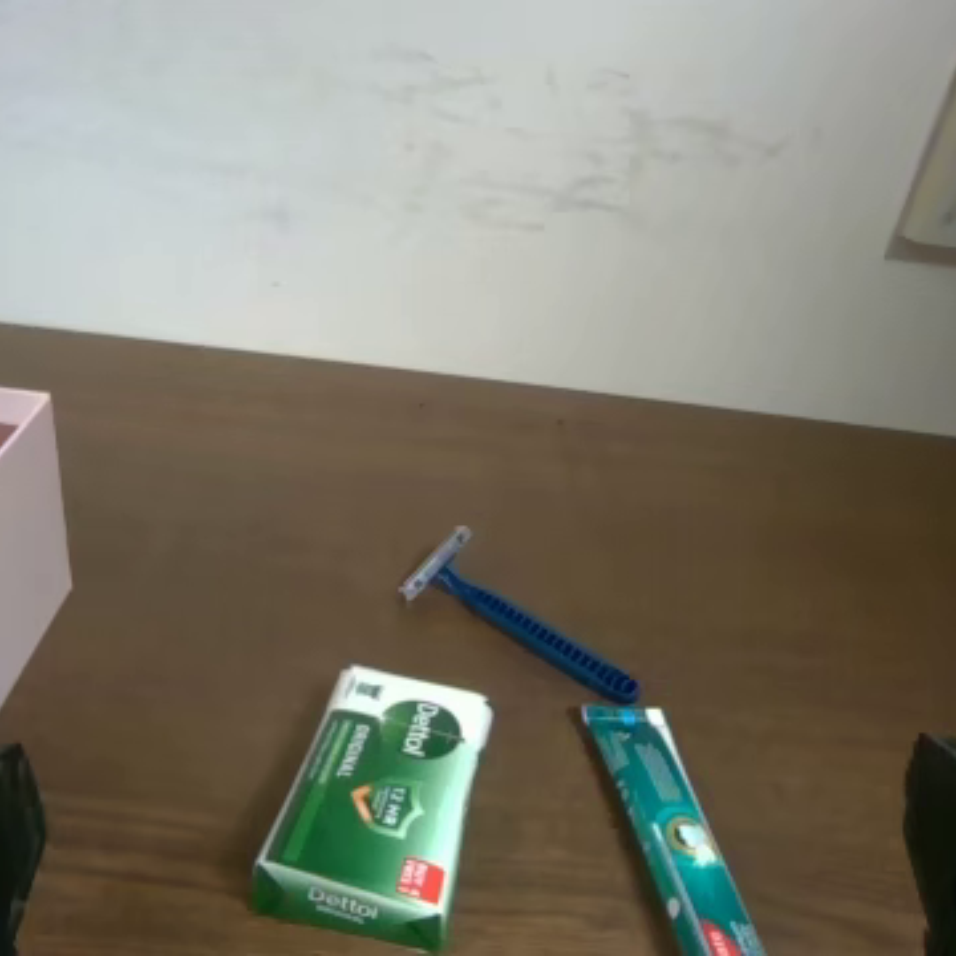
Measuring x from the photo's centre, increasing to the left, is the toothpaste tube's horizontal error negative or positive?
negative

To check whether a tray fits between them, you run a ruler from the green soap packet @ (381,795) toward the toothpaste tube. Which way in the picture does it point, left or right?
right

